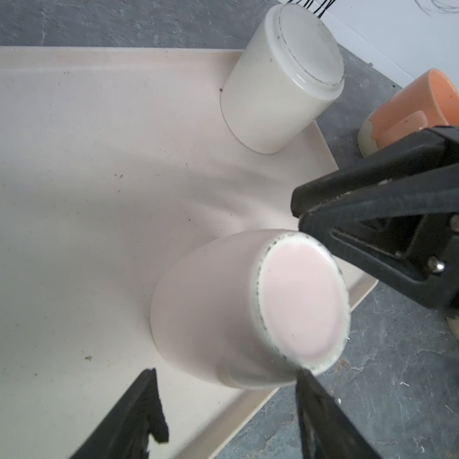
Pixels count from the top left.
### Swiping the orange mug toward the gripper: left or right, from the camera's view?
Left

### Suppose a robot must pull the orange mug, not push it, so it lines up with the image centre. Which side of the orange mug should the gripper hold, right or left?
Left

